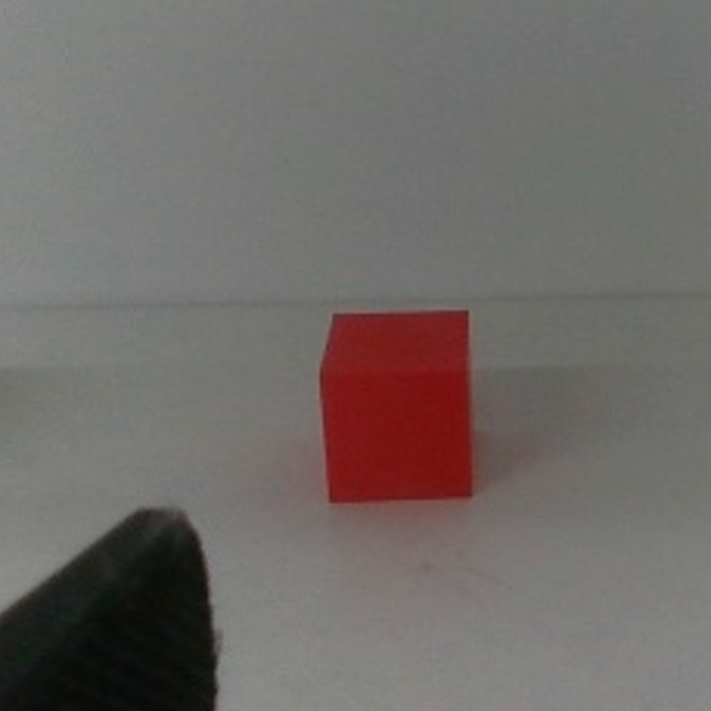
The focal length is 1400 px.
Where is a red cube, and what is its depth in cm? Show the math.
Position in the image: (398, 405)
Edge pixels: (393, 311), (400, 500)
Apparent size = √((400 - 393)² + (500 - 311)²) = 189 px
Real size ≈ 6.9 cm
Depth = focal length · real size / apparent size = 1400 · 6.9 / 189 = 51.1 cm
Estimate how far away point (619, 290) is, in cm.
67.6
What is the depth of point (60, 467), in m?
0.526
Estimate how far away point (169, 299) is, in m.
0.669
